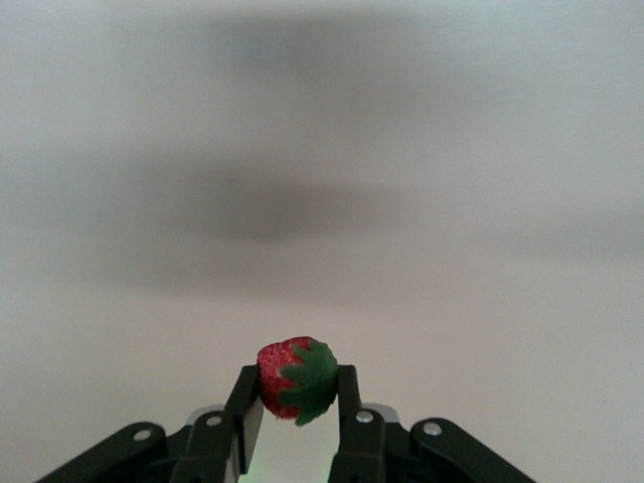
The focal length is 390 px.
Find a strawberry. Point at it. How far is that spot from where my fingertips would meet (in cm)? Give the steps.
Where the fingertips would meet: pixel (298, 384), depth ~ 16.4 cm
Strawberry: pixel (298, 366), depth ~ 14.1 cm
Ahead = object depth - fingertip depth = 14.1 - 16.4 = -2.3 cm
Right of the fingertips ~ 0.1 cm
Down from the fingertips ~ -1.5 cm
Total distance = sqrt(ahead**2 + right**2 + down**2) = sqrt((-2.3)**2 + 0.1**2 + (-1.5)**2) = 2.7 cm
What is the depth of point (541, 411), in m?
0.375
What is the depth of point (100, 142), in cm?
29.7
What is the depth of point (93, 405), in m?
0.472
